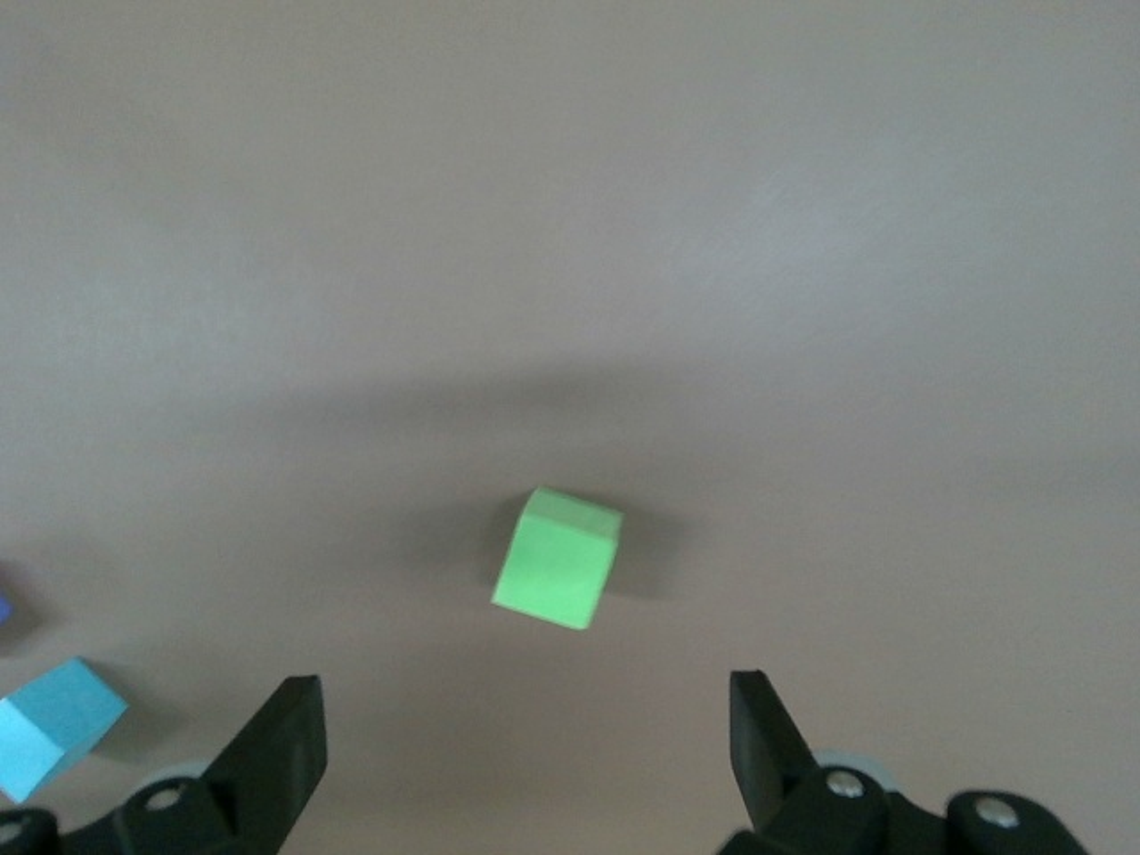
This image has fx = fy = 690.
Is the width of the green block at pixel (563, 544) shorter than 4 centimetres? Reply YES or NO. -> NO
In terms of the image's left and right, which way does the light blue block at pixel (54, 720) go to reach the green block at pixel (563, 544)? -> right
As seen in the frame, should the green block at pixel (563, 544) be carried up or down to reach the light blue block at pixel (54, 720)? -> down
